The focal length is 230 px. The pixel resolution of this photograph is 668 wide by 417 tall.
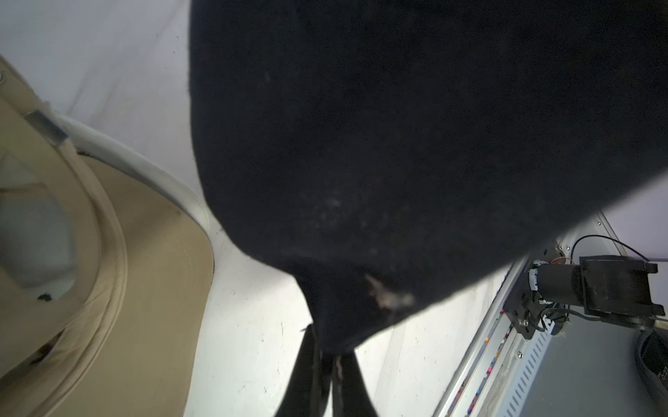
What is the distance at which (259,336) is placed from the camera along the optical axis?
0.255 meters

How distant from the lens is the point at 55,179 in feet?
0.520

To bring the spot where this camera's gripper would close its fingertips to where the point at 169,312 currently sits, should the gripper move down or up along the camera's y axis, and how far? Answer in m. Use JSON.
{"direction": "down", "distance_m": 0.043}

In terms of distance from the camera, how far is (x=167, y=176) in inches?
7.85

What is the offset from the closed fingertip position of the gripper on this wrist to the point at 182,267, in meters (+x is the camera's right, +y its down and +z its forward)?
(-0.141, 0.005, 0.131)

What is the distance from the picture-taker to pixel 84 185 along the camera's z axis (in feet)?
0.544

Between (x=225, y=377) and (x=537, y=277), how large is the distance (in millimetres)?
500

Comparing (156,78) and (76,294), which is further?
(156,78)

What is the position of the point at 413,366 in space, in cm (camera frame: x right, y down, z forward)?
(11.6, 20.5, 31.9)

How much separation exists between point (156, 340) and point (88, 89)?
0.238 meters

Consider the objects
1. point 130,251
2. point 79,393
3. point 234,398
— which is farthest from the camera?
point 234,398

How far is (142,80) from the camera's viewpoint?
251 millimetres

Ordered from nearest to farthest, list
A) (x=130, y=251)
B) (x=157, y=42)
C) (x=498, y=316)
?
(x=130, y=251), (x=157, y=42), (x=498, y=316)

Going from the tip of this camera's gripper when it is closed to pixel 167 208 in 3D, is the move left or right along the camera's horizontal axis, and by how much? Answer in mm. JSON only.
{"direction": "left", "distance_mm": 141}

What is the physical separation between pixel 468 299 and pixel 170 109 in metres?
0.480

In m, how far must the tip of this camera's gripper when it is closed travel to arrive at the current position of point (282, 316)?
0.192

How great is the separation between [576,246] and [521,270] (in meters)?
0.213

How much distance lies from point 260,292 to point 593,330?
2.226 ft

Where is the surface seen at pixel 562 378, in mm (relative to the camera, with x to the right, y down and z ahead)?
(425, 293, 424)

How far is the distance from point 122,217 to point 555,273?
1.886 ft

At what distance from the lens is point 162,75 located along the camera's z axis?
0.259 m

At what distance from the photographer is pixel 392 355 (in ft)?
1.016

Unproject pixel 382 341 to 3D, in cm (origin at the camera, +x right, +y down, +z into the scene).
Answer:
(7.1, 16.7, 30.7)

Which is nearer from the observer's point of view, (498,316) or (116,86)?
(116,86)

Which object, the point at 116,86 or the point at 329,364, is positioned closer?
the point at 329,364

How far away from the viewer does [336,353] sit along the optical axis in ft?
0.246

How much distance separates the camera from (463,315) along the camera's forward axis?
36.6 cm
